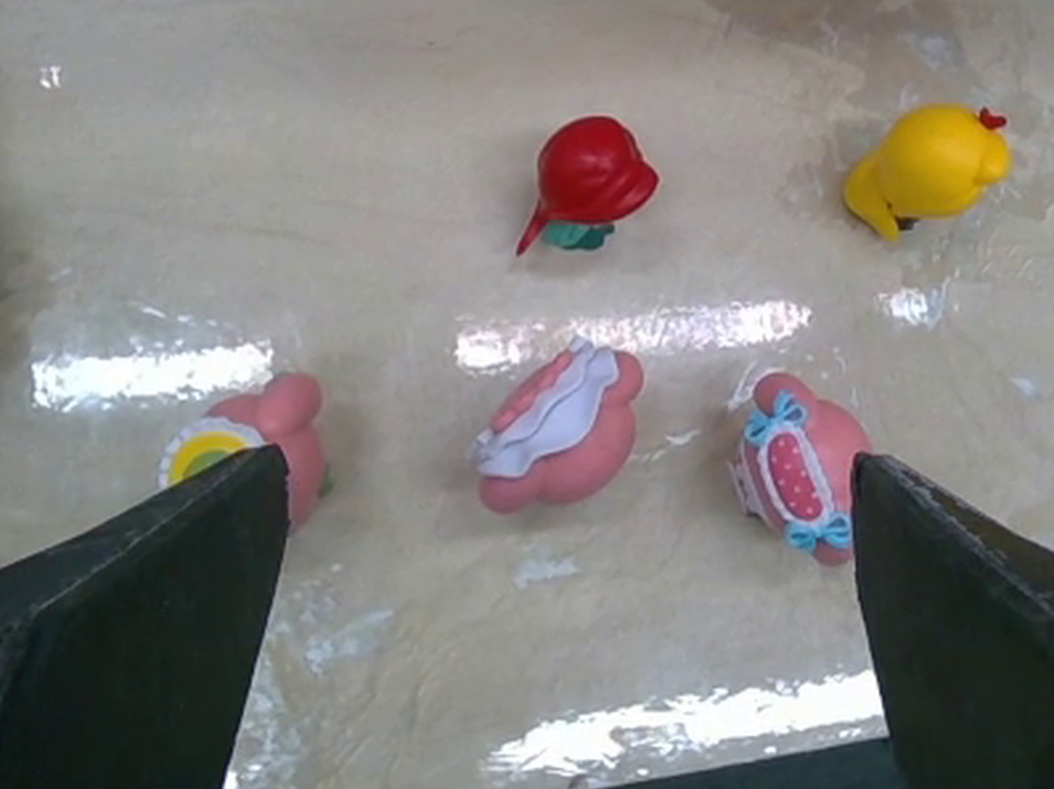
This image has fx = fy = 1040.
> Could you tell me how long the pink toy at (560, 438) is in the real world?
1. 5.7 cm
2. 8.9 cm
1
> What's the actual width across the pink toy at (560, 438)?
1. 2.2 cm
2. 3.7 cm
2
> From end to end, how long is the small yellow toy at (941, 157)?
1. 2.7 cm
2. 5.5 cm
2
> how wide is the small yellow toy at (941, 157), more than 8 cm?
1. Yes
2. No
2
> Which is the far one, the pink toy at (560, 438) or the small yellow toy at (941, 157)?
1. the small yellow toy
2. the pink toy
1
